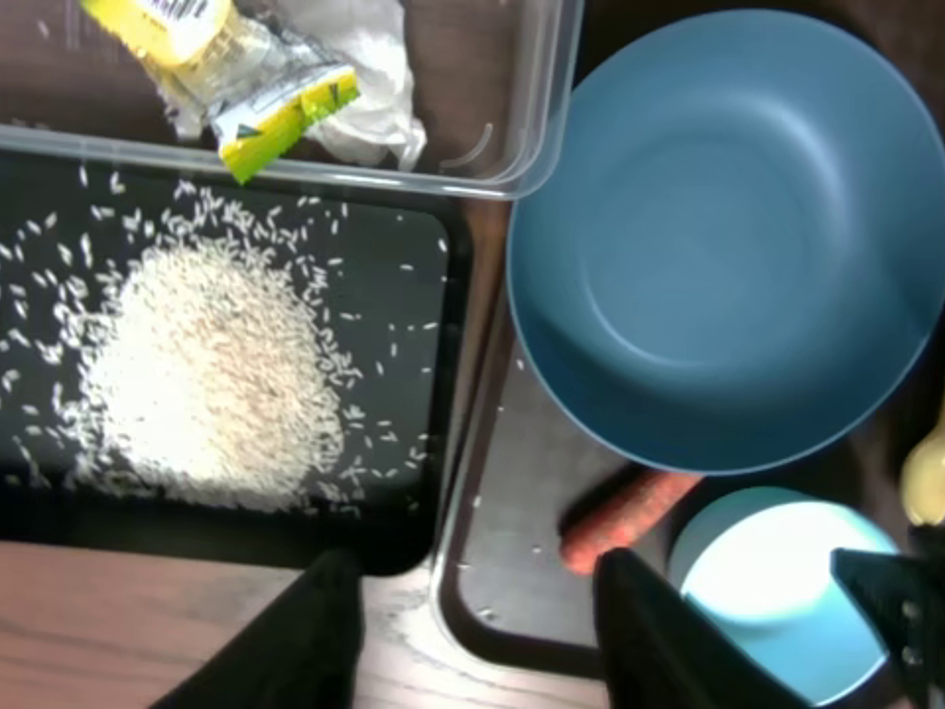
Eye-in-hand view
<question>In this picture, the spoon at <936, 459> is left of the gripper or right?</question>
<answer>right</answer>
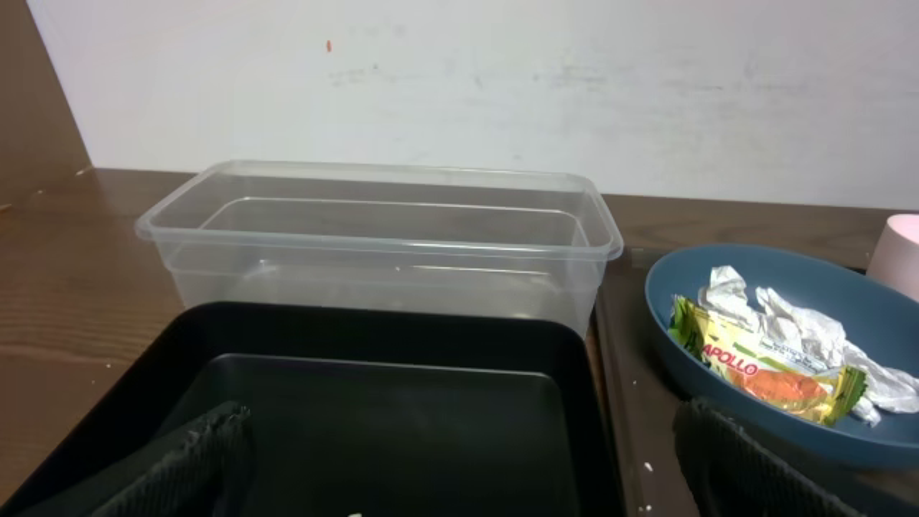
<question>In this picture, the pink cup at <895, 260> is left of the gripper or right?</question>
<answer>right</answer>
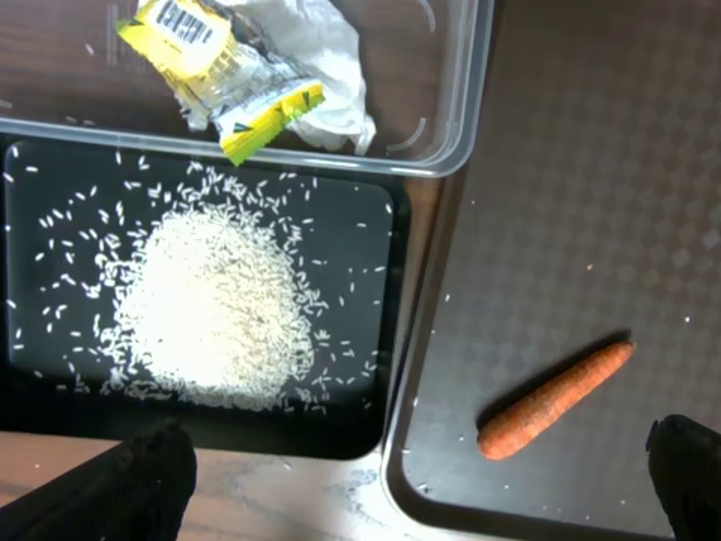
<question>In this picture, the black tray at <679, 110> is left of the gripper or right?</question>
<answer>right</answer>
